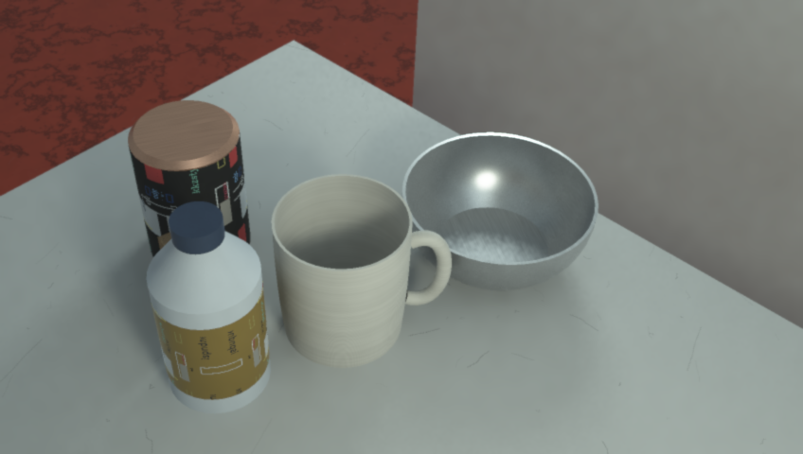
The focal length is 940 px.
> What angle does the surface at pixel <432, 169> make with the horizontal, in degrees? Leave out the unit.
76
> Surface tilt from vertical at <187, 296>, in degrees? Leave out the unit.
36
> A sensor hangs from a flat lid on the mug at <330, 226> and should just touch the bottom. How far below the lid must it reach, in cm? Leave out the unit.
9
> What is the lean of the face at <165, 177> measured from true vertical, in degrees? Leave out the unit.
0
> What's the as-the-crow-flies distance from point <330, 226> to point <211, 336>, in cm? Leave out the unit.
14
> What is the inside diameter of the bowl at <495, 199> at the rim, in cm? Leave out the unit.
14
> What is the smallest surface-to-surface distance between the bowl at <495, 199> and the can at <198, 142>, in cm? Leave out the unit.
11
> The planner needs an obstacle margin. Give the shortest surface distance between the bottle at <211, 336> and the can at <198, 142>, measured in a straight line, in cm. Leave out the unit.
5
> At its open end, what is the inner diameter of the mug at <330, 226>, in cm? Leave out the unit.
8
